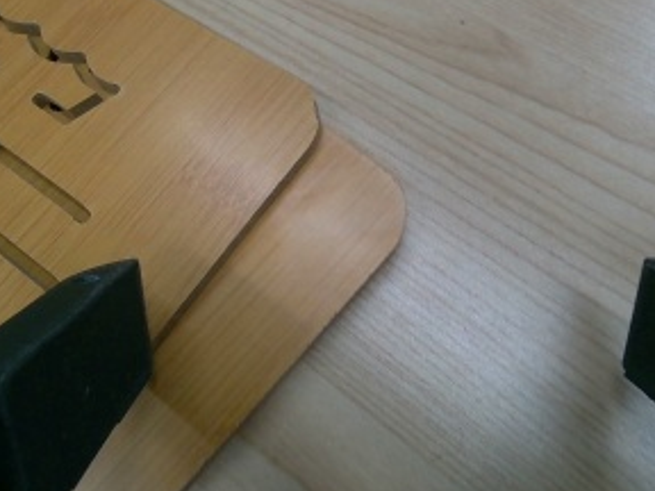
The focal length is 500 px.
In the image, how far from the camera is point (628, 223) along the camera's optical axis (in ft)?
0.353

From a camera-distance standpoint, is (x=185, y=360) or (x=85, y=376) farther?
(x=185, y=360)

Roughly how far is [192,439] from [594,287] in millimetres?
88

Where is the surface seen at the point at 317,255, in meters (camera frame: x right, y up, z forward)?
(-0.002, -0.002, 0.103)

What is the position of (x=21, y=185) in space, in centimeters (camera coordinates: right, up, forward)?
(-6.3, 1.3, 10.4)

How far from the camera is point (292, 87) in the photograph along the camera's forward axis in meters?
0.117

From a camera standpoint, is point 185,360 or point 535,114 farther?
point 535,114

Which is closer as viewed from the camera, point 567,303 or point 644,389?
point 644,389

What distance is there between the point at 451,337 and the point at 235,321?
1.77 inches

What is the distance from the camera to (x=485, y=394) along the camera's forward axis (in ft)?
0.324

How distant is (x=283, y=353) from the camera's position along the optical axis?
0.325ft

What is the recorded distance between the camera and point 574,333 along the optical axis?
0.331 feet

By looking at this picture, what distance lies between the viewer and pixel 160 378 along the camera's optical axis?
3.62 inches

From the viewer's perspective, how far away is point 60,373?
63mm

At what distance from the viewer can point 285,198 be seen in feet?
0.358

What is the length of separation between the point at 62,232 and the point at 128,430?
41 millimetres

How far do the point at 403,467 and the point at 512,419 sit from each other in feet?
0.077

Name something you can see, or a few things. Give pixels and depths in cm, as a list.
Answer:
- top board (35, 119): 11.9 cm
